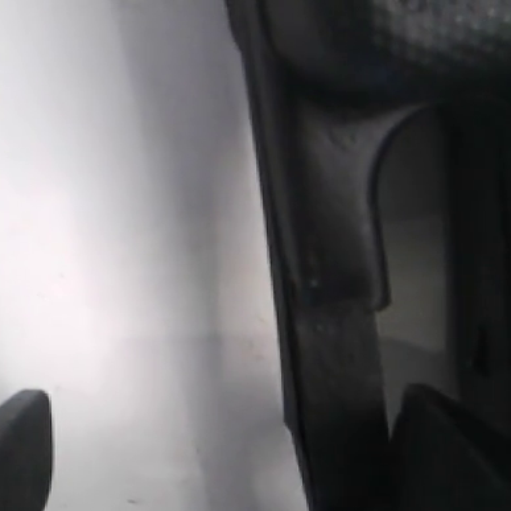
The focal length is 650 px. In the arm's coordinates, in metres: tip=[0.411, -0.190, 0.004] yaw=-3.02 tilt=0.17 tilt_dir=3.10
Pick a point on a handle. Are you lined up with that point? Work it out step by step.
Handle: pixel (333, 384)
Spot straight below the gripper: (207, 390)
Error right in the image ≈ 0.015 m
Error up in the image ≈ 0.019 m
Image right, in the arm's axes = (cos(yaw), sin(yaw)) = (cos(-3.02), sin(-3.02)) = (-0.993, -0.121)
Image up, in the arm's axes = (-sin(yaw), cos(yaw)) = (0.121, -0.993)
Move = error right × image right + error up × image up = 0.015 × (-0.993, -0.121) + 0.019 × (0.121, -0.993) = (-0.013, -0.021) m
Target = tip + move = (0.411, -0.190) + (-0.013, -0.021) = (0.398, -0.211) m
Distance to move = √((-0.013)² + (-0.021)²) = 0.025 m
Lined up (within 0.02 m)? 0.025 ≥ 0.02, so no
